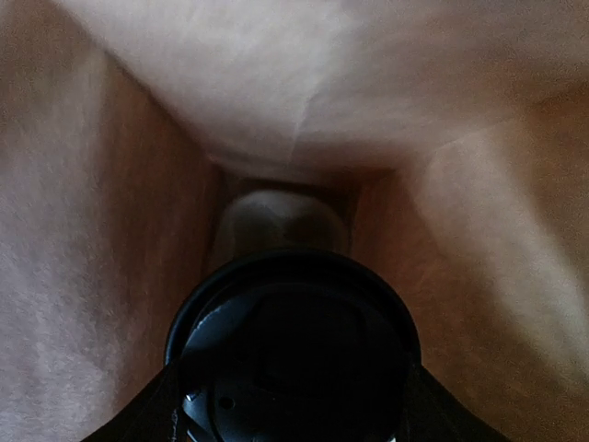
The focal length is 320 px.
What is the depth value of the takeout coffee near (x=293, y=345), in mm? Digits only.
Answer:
83
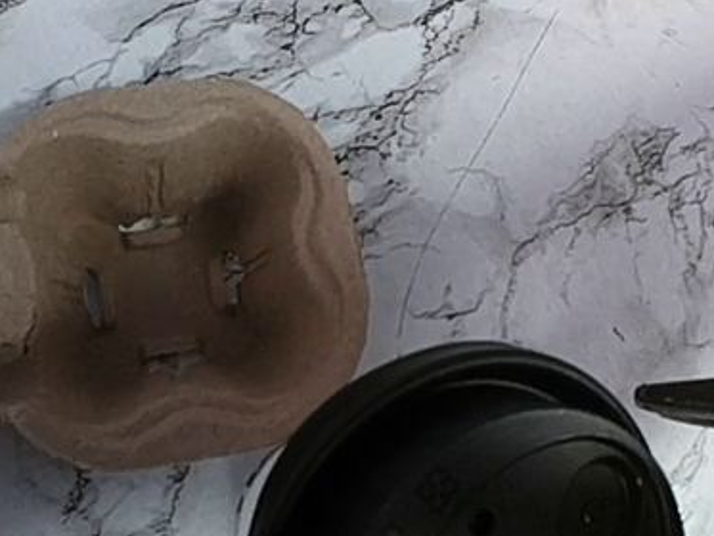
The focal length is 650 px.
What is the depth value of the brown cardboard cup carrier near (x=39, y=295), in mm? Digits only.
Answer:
153
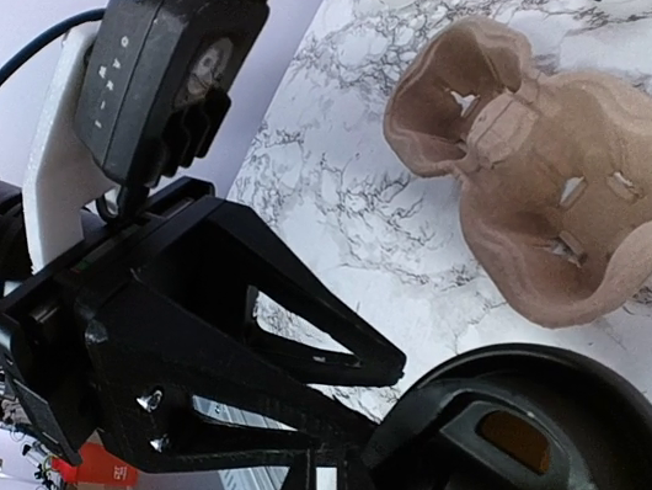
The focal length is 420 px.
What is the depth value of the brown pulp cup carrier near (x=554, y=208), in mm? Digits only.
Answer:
199
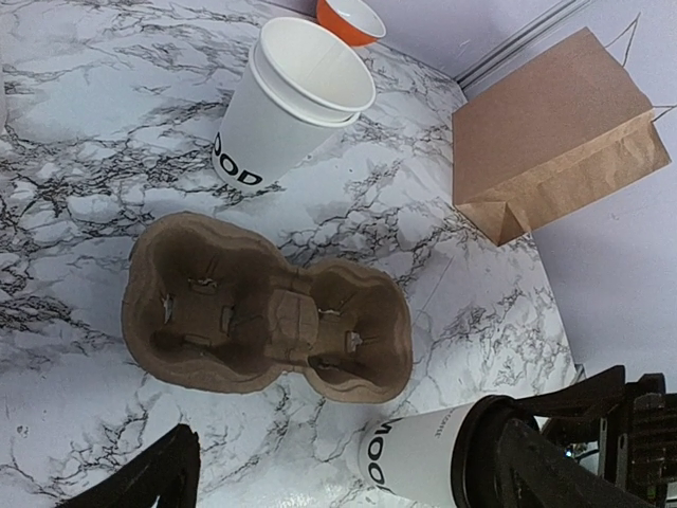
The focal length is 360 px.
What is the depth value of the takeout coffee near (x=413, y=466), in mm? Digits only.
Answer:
207
